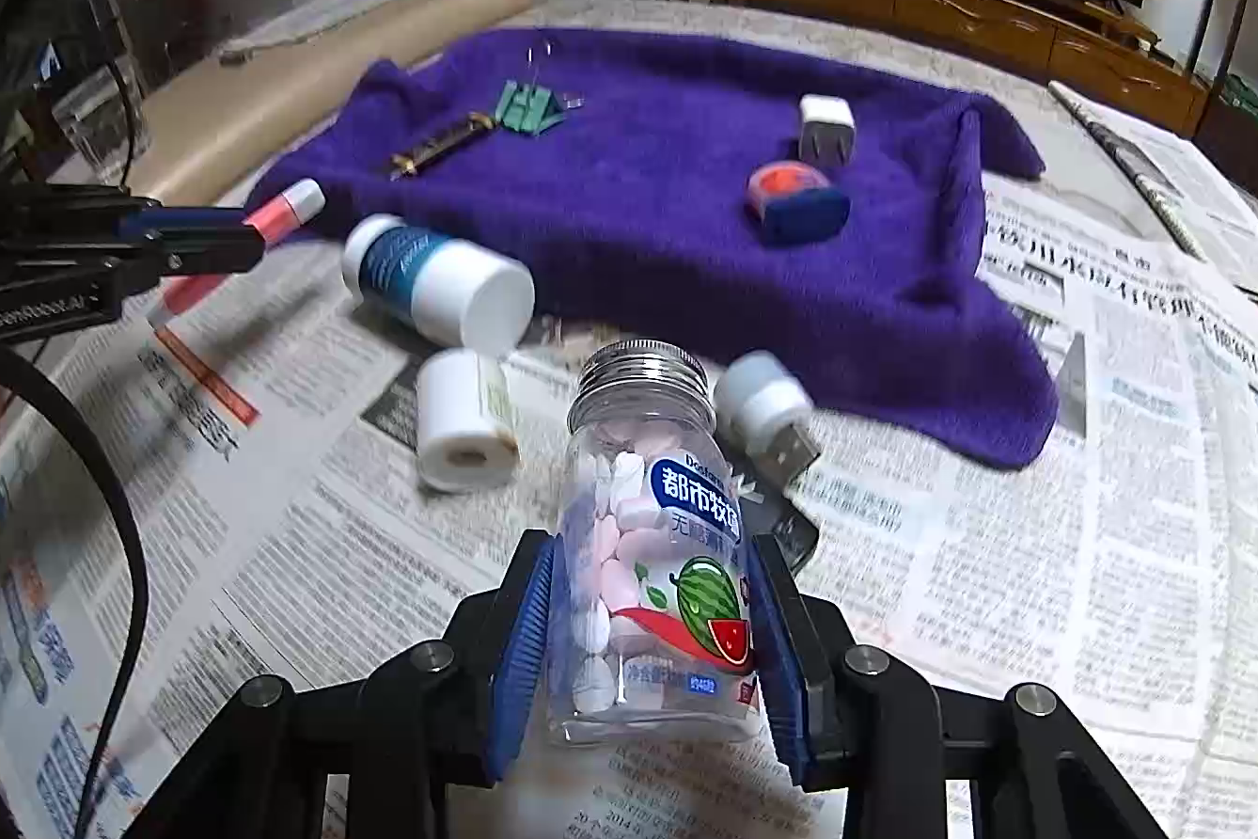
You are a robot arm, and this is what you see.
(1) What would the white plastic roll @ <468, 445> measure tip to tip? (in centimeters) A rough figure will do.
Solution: 4 centimeters
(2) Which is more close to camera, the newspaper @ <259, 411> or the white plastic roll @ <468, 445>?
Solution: the white plastic roll
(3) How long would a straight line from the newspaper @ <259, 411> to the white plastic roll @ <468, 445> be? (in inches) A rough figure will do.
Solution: 4 inches
